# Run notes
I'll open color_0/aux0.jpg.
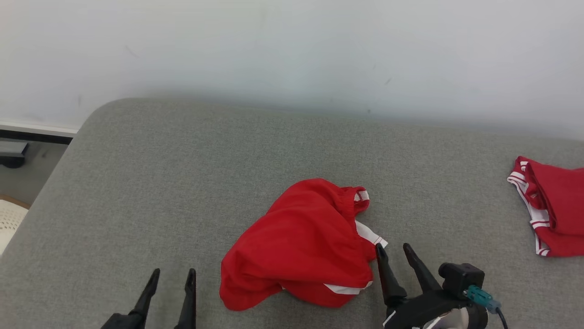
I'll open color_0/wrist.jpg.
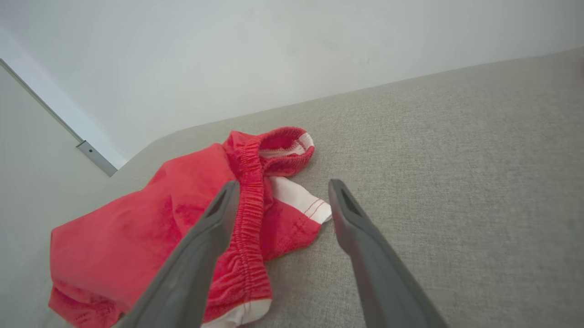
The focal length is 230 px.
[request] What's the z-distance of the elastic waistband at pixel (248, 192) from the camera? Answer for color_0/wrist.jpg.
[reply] 6.9 in
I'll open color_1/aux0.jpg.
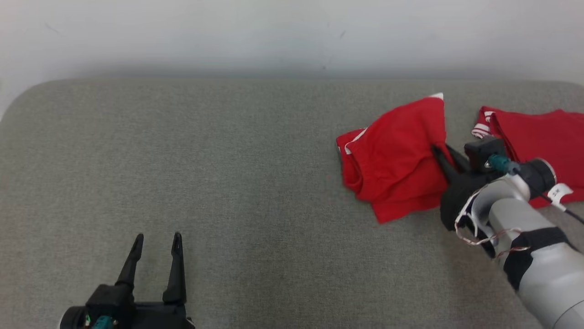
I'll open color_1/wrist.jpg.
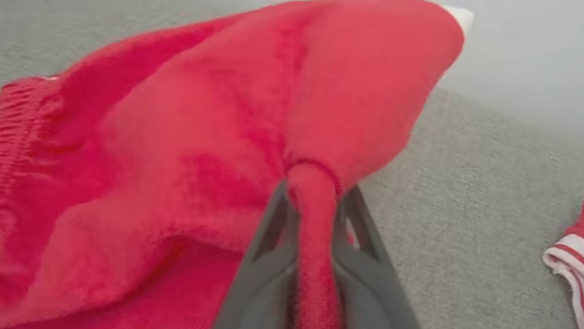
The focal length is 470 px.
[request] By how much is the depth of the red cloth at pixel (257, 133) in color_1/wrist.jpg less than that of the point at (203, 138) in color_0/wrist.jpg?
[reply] 11.7 in
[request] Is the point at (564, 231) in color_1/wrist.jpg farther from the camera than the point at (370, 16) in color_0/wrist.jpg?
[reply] no
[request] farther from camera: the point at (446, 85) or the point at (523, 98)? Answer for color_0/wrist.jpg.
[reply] the point at (446, 85)
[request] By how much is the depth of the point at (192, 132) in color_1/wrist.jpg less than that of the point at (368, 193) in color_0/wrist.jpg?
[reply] 1.3 in
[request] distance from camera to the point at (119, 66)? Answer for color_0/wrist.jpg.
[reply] 26.1 in
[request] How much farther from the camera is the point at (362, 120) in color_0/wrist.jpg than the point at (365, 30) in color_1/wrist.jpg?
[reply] 5.0 in
